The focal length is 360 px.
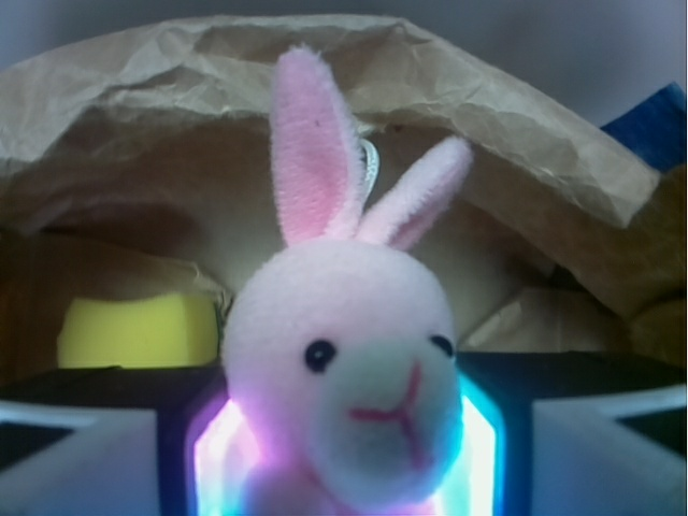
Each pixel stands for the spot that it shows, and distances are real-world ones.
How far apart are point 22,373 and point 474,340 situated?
21.5 centimetres

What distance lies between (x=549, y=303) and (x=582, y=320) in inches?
0.61

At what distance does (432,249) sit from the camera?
0.167 metres

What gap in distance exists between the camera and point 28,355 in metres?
0.159

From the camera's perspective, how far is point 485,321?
0.531 ft

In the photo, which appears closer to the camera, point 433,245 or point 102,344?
point 102,344

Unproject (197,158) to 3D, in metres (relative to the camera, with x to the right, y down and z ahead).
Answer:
(-0.053, -0.042, 0.142)

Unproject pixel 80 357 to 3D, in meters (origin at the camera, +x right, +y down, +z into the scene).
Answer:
(-0.095, 0.036, 0.131)

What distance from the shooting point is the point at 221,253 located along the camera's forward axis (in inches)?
6.68

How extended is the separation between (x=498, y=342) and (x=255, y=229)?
0.124 m

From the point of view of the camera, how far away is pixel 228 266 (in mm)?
169

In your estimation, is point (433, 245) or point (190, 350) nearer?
point (190, 350)

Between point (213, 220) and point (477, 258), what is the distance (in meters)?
0.127

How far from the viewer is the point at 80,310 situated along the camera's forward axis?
0.133 metres

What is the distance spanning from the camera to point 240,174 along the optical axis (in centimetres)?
15.0

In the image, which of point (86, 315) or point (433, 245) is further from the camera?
point (433, 245)

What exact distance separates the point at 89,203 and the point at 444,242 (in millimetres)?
165

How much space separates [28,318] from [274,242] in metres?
0.124

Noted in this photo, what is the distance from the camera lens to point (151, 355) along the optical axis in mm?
129

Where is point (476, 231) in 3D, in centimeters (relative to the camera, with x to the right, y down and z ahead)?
(7.1, -1.5, 16.7)

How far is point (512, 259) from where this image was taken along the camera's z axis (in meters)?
0.166
